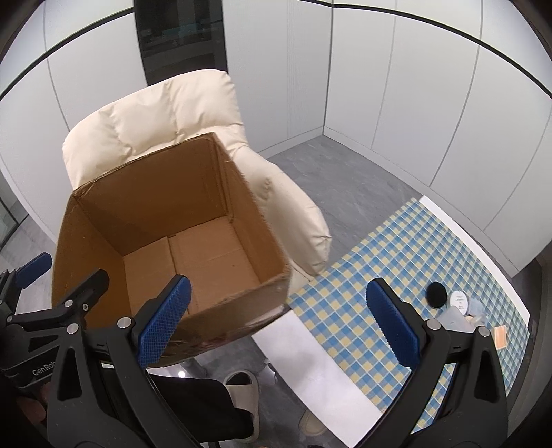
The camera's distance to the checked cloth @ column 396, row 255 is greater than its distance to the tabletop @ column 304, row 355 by 10.4 centimeters.
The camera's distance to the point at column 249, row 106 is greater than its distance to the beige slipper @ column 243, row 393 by 53.0 centimeters.
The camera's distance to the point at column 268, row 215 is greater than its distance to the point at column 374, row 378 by 21.3 centimeters.
